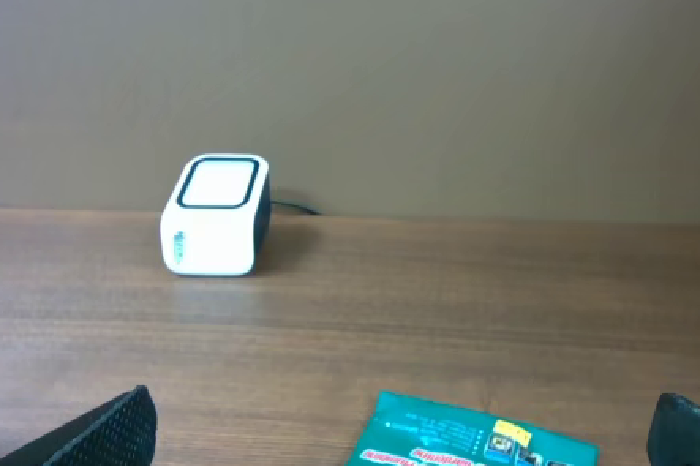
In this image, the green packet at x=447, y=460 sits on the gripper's right.
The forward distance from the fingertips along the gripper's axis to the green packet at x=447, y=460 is 131 millimeters.
